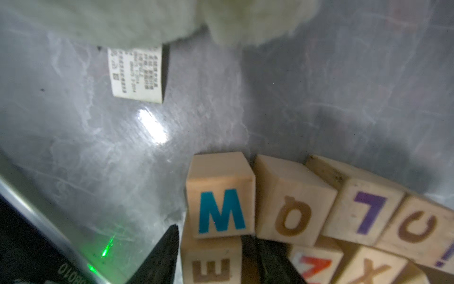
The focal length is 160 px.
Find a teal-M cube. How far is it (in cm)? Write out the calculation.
Pixel: (221, 196)
Opposite edges: (187, 197), (255, 193)
Size in pixels = √((255 − 187)² + (197 − 193)²) = 68 px
Real size ≈ 2.9 cm
Distance from the camera = focal length × real size / size in pixels = 160 × 2.9 / 68 = 6.8 cm
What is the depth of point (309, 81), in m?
0.084
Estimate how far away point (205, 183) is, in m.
0.065
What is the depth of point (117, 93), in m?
0.080
